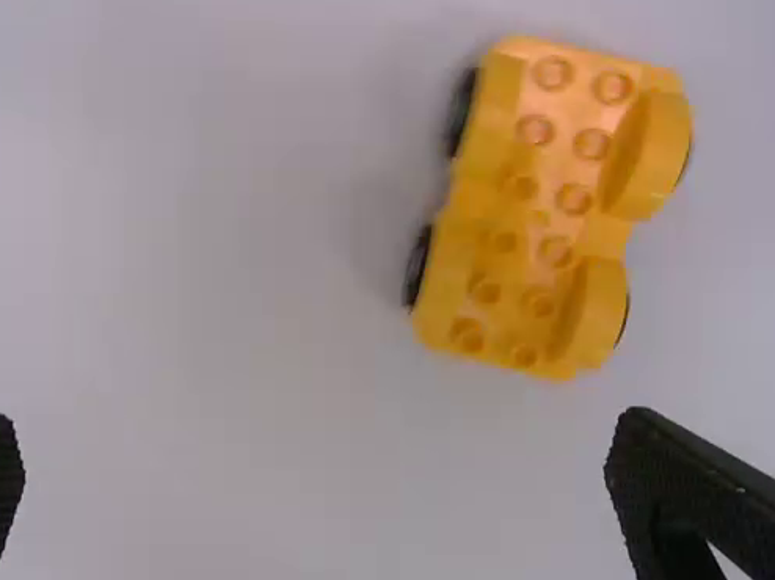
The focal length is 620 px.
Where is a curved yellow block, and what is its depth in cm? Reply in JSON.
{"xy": [573, 151], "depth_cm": 16.1}
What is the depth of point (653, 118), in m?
0.149
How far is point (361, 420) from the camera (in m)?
0.217
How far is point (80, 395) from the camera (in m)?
0.231
